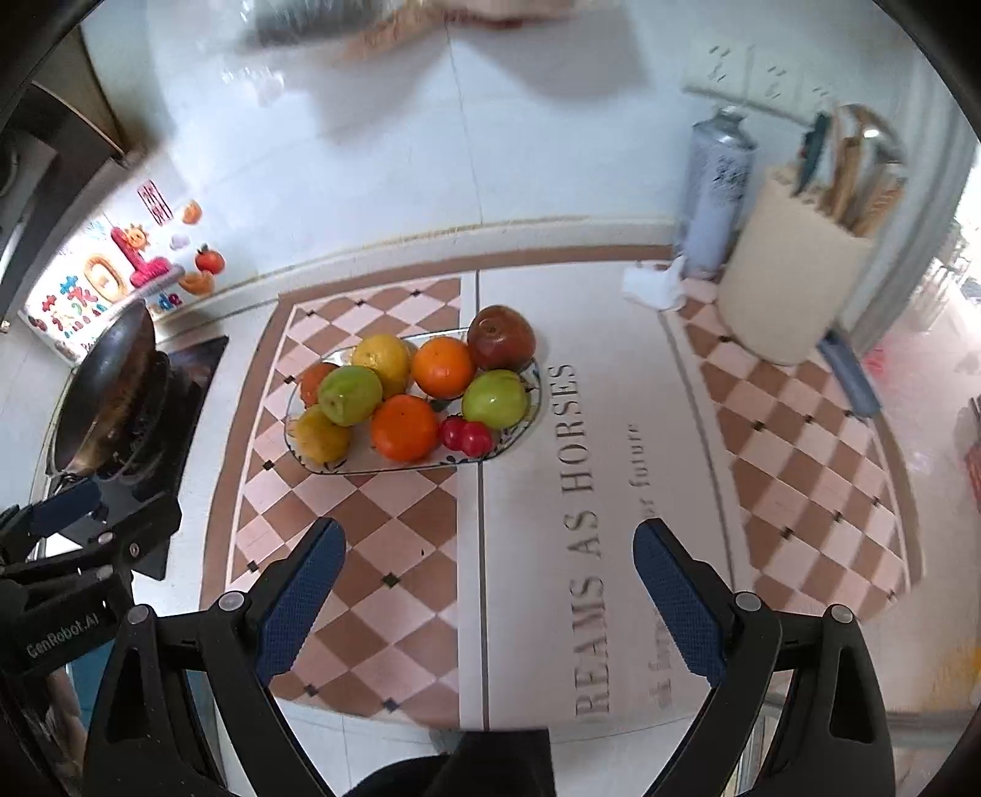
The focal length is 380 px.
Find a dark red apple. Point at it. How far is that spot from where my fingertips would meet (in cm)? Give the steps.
Where the fingertips would meet: at (492, 520), depth ≈ 12.9 cm
Dark red apple: at (500, 337), depth ≈ 34.0 cm
Ahead = object depth − fingertip depth = 34.0 − 12.9 = 21.1 cm
Right of the fingertips ≈ 1.0 cm
Down from the fingertips ≈ -10.8 cm
Distance = √(ahead² + right² + down²) = √(21.1² + 1.0² + (-10.8)²) = 23.7 cm
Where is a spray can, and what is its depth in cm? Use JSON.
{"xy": [718, 189], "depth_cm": 32.9}
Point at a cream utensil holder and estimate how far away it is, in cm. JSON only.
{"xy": [791, 287], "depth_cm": 28.7}
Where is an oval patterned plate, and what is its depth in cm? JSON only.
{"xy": [521, 429], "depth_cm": 34.5}
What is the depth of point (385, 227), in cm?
47.9
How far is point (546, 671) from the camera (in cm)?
26.3
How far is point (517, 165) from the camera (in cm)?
40.4
